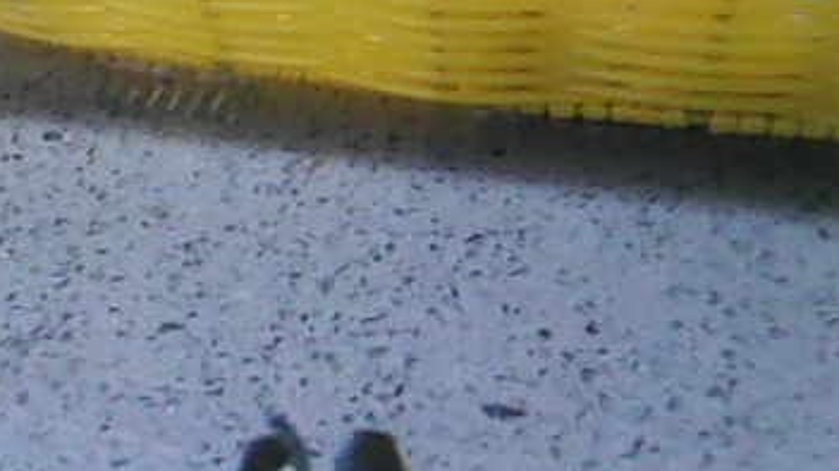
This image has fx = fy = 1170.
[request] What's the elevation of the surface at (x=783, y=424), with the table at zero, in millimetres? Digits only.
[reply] 0
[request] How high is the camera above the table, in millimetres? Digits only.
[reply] 135
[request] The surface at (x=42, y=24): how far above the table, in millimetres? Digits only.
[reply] 16
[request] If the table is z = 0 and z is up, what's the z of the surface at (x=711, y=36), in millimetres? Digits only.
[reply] 35
